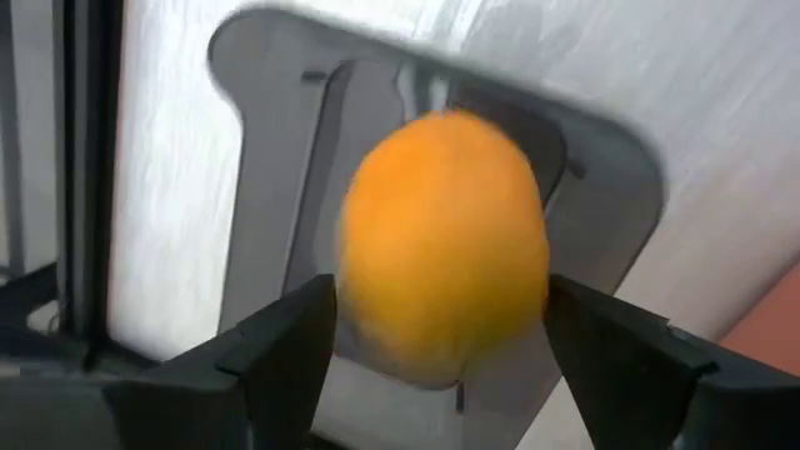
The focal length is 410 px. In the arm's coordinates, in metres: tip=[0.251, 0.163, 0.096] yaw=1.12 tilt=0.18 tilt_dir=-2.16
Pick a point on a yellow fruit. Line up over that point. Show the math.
Yellow fruit: at (445, 254)
Where the gripper would land: (440, 299)
Gap right in the image ≈ 0.002 m
Gap up in the image ≈ 0.020 m
Image right, in the arm's axes = (cos(yaw), sin(yaw)) = (cos(1.12), sin(1.12)) = (0.436, 0.900)
Image up, in the arm's axes = (-sin(yaw), cos(yaw)) = (-0.900, 0.436)
Move = gap right × image right + gap up × image up = 0.002 × (0.436, 0.900) + 0.020 × (-0.900, 0.436) = (-0.017, 0.011) m
Target = tip + move = (0.251, 0.163) + (-0.017, 0.011) = (0.234, 0.174) m
Length of the move = √((-0.017)² + 0.011²) = 0.02025 m
Lined up already (within 0.02 m)? 0.02025 ≥ 0.02, so no
